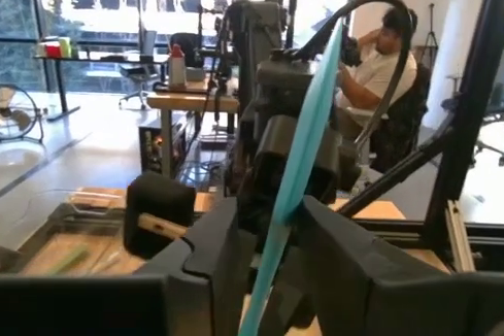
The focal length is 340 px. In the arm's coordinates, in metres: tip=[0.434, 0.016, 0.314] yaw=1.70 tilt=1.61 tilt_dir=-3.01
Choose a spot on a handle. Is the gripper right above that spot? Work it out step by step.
Handle: pixel (303, 140)
Going straight down, the gripper lands at: (265, 240)
Offset right in the picture ≈ 0.007 m
Offset up in the picture ≈ -0.008 m (measured in the arm's xy plane; from this camera angle, the point appears above the landing spot)
Picture right, in the arm's axes = (cos(yaw), sin(yaw)) = (cos(1.70), sin(1.70)) = (-0.129, 0.992)
Picture up, in the arm's axes = (-sin(yaw), cos(yaw)) = (-0.992, -0.129)
Move = offset right × picture right + offset up × picture up = 0.007 × (-0.129, 0.992) + (-0.008) × (-0.992, -0.129) = (0.007, 0.008) m
New position = tip + move = (0.434, 0.016) + (0.007, 0.008) = (0.441, 0.024) m
Length of the move = √(0.007² + 0.008²) = 0.011 m
Lined up (within 0.02 m)? 0.011 < 0.02, so yes
